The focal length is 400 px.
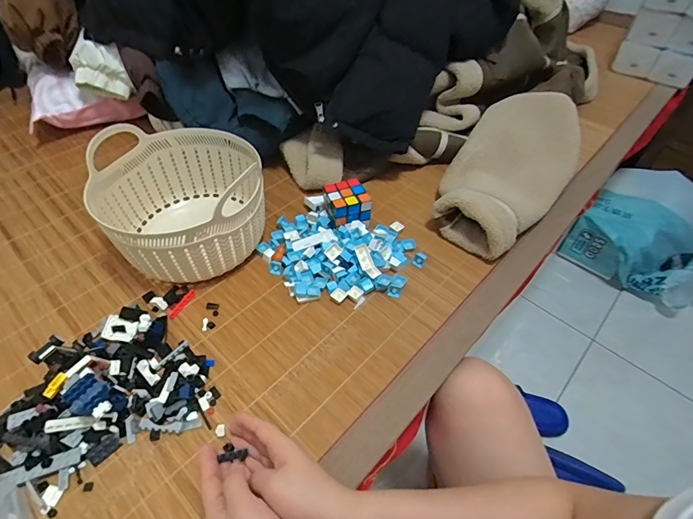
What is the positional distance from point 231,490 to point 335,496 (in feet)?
0.287

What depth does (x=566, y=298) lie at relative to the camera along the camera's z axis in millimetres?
1181

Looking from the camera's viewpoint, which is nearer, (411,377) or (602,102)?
(411,377)

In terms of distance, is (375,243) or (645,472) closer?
(375,243)

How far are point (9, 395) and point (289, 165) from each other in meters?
0.515

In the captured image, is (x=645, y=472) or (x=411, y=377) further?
(x=645, y=472)

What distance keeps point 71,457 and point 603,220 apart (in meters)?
1.284

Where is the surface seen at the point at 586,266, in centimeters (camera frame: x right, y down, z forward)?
(73.0, 2.1, 121.2)

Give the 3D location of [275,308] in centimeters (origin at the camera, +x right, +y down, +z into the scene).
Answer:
(-9.8, 6.8, 54.9)

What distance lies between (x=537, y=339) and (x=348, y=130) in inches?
31.11

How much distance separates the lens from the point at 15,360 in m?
0.491

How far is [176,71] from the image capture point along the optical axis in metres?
0.657

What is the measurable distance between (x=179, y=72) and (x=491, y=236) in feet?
1.853

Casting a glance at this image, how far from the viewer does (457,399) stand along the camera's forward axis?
19.23 inches

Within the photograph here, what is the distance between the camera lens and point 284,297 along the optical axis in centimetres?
55.9

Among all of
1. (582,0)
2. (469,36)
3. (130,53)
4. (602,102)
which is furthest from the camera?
(582,0)

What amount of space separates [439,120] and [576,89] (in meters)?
0.329

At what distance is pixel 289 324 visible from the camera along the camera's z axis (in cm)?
53.3

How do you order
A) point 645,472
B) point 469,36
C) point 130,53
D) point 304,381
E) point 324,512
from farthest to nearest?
point 645,472 → point 469,36 → point 130,53 → point 304,381 → point 324,512

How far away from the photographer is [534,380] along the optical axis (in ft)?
3.182

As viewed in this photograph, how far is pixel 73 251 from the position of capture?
1.995 feet

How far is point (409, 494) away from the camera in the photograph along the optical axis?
34.2 cm

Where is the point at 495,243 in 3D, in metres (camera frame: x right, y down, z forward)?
(0.217, -0.024, 0.581)
